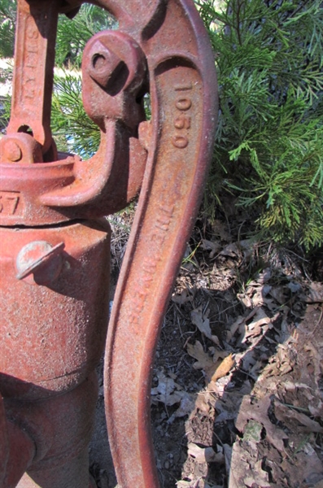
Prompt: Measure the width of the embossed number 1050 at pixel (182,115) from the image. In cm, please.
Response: Probably around 1.0 cm.

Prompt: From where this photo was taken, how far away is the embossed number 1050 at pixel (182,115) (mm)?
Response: Approximately 470 mm.

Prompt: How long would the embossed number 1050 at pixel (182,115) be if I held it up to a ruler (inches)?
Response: Approximately 1.9 in.

